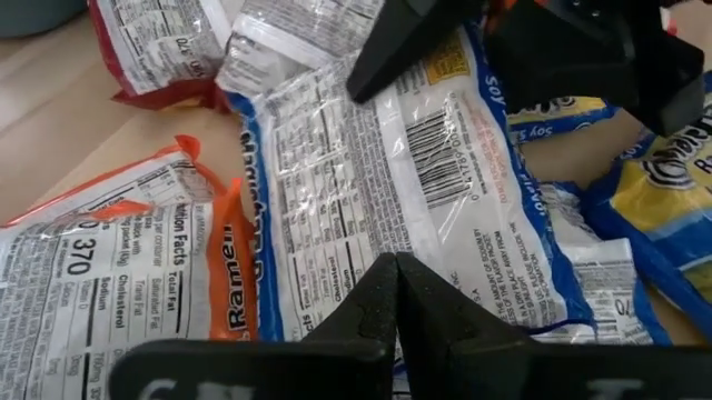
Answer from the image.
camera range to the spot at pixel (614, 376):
3.5 cm
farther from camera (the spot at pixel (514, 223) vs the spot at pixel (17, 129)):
the spot at pixel (17, 129)
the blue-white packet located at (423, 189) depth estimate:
12.9 cm
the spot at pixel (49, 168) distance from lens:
19.4 cm
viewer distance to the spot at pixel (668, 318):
16.8 cm
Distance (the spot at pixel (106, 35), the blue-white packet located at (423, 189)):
19.6 cm
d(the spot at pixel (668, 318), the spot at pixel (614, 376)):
18.3 cm
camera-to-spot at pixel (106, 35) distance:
19.6 cm
